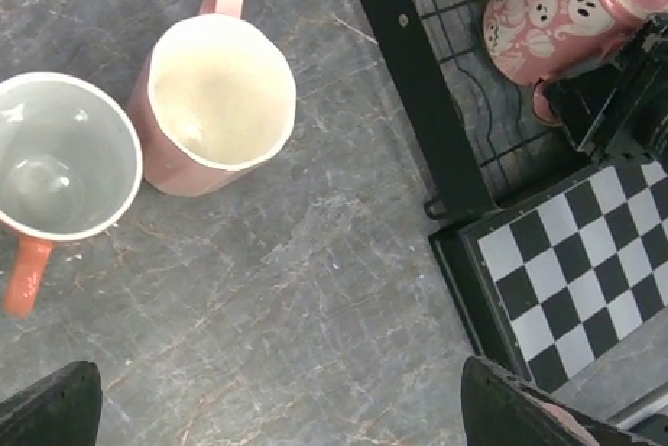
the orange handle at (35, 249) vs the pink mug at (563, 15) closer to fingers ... orange handle
